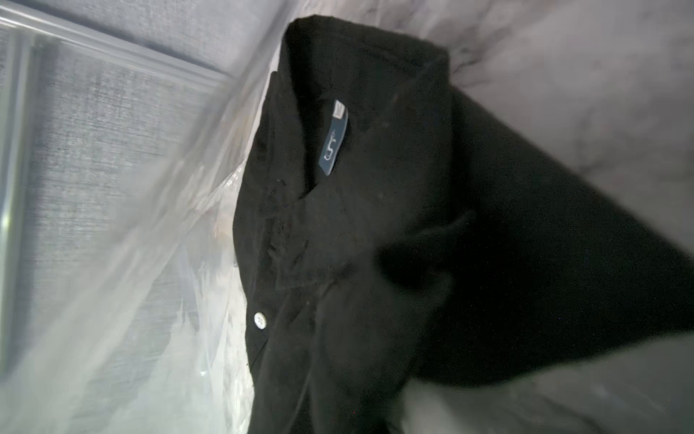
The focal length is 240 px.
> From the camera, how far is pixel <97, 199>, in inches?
20.5 in
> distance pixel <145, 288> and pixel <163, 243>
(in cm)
10.5 cm
